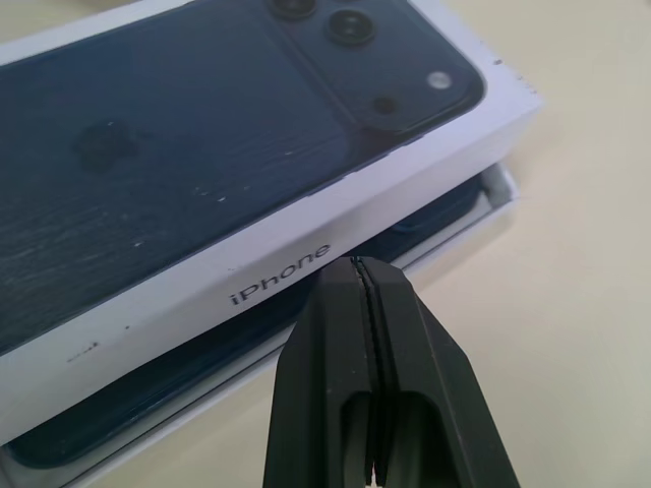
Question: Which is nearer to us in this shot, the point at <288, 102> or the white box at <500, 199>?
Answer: point at <288, 102>

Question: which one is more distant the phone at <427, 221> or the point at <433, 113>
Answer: phone at <427, 221>

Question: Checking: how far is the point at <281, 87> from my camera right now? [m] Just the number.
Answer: 0.110

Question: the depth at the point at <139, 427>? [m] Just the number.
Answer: 0.109

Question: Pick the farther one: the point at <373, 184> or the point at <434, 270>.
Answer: point at <434, 270>

